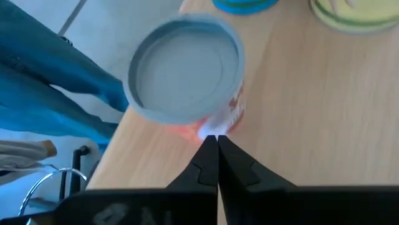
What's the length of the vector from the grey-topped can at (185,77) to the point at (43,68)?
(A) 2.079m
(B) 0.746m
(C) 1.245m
B
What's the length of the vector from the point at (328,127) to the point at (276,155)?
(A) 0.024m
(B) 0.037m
B
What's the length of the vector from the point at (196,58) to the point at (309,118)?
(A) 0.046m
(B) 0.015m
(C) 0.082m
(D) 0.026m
C
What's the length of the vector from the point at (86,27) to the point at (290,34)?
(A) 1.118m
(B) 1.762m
B
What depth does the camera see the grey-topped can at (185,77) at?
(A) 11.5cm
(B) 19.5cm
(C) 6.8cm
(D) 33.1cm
A
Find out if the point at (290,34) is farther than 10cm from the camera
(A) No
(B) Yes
B
